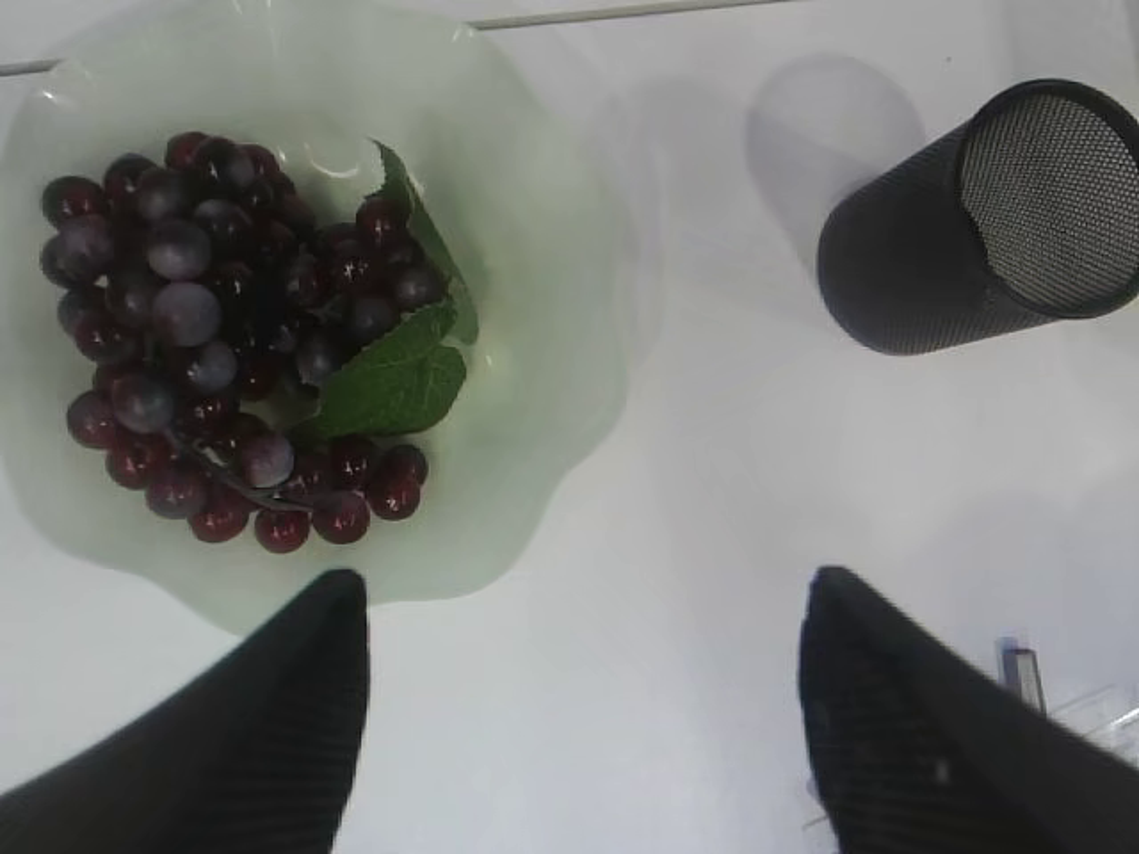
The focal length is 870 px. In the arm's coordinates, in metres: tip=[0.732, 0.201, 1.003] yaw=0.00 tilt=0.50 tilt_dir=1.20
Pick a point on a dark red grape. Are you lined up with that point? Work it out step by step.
Dark red grape: pixel (73, 196)
Spot straight below the gripper: (462, 532)
Gap right in the picture ≈ -0.125 m
Gap up in the picture ≈ 0.106 m
Picture right, in the arm's axes = (cos(yaw), sin(yaw)) = (cos(0.00), sin(0.00)) = (1.000, 0.000)
Picture up, in the arm's axes = (-sin(yaw), cos(yaw)) = (0.000, 1.000)
Move = gap right · picture right + gap up · picture up = -0.125 · (1.000, 0.000) + 0.106 · (0.000, 1.000) = (-0.125, 0.106) m
Target = tip + move = (0.732, 0.201) + (-0.125, 0.106) = (0.607, 0.307) m
Distance to move = √((-0.125)² + 0.106²) = 0.164 m
Lined up (within 0.02 m)? 0.164 ≥ 0.02, so no
